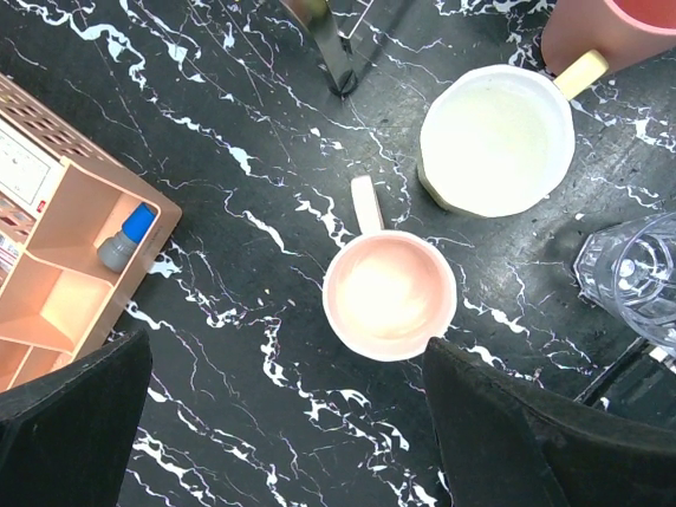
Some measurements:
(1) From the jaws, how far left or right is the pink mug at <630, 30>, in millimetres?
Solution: 172 millimetres right
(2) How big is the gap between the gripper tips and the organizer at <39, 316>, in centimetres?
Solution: 37.2 centimetres
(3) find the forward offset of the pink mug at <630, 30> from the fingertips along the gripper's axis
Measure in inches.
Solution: 6.6 inches
